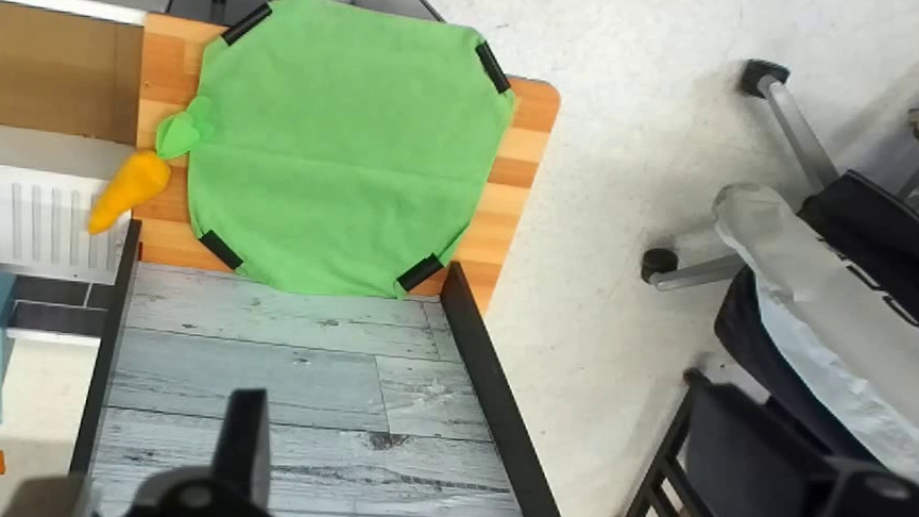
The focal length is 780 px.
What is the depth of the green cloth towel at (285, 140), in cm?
76.1
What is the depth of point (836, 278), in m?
0.930
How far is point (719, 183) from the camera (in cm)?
142.0
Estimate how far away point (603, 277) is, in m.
1.520
